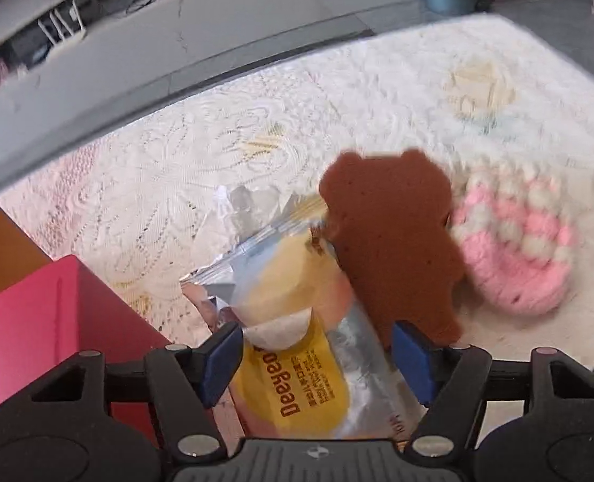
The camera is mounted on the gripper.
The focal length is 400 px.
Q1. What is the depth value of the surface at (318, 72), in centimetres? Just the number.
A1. 40.5

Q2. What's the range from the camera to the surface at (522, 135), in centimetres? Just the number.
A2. 28.1

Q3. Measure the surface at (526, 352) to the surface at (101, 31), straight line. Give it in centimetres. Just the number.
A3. 170.8

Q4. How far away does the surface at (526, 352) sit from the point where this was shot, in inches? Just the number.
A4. 7.2

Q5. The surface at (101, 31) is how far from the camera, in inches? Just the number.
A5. 51.5

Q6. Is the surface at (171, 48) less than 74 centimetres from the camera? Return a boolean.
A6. false

